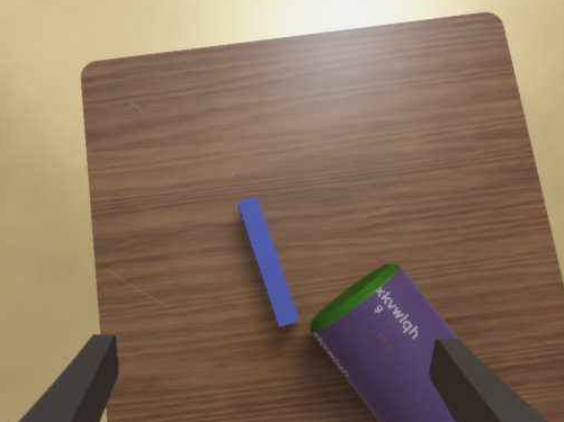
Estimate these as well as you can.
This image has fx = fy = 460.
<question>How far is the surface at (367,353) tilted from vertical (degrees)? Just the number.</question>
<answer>57</answer>
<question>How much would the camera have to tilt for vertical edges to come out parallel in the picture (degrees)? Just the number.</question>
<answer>77</answer>
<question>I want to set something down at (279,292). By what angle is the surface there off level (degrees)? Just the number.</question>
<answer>0</answer>
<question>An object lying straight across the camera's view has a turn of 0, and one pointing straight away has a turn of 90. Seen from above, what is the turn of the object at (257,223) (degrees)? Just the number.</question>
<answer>71</answer>
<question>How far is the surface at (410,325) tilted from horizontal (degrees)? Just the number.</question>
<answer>16</answer>
